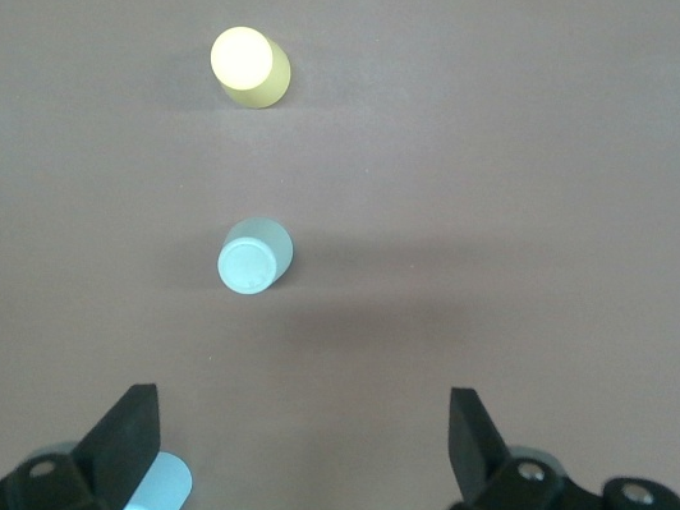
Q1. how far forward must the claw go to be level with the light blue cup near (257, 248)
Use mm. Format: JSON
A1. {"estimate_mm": 311}

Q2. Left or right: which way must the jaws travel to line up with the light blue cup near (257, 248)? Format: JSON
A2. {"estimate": "left"}

